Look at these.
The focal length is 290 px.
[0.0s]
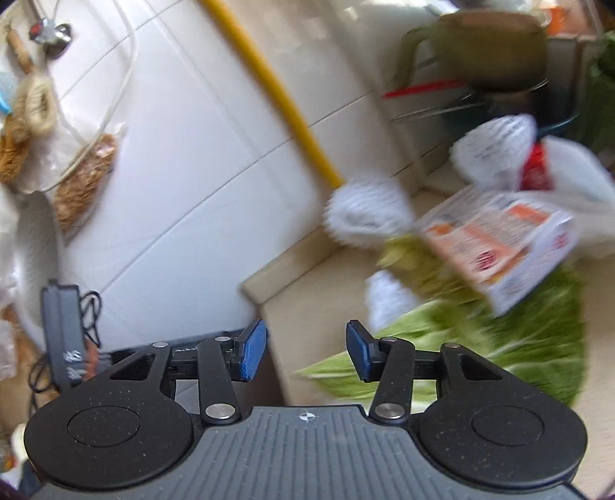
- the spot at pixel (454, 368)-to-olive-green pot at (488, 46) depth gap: 0.13 metres.
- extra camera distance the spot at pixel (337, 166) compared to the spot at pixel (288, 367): 0.08 metres.
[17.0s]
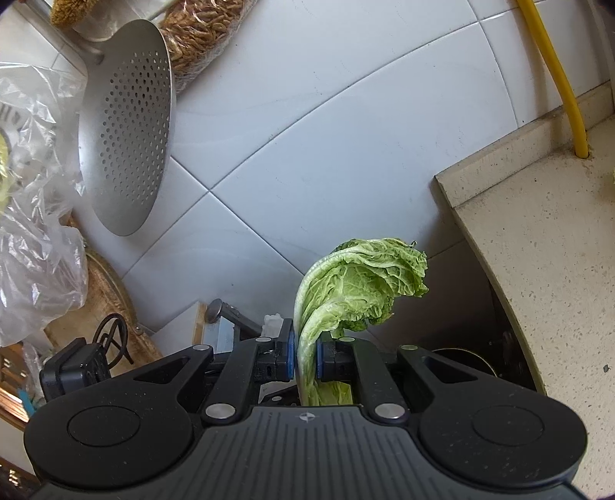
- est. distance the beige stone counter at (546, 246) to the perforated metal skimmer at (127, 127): 0.39 metres.
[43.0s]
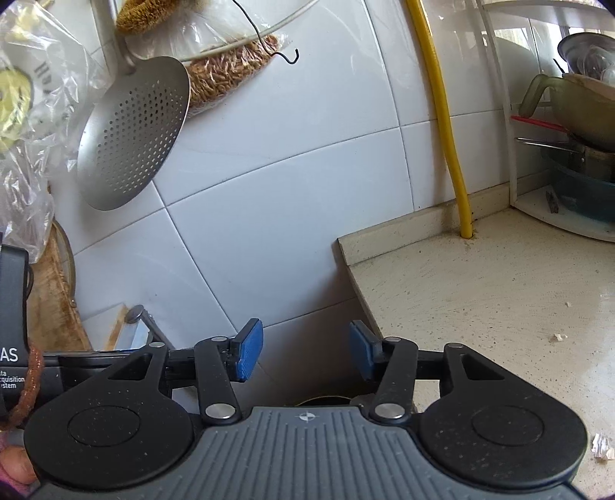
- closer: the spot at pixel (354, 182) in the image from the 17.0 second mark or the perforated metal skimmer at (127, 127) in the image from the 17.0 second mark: The perforated metal skimmer at (127, 127) in the image from the 17.0 second mark.
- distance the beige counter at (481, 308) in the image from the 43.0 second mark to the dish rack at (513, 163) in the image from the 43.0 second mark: 0.27 metres.
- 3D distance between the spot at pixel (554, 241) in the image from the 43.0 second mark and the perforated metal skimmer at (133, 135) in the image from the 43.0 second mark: 0.57 metres.
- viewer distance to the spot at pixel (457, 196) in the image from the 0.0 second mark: 0.27 metres.
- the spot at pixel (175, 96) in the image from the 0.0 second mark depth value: 0.28 metres.
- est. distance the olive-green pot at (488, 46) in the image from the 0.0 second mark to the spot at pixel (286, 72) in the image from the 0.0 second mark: 0.25 metres.
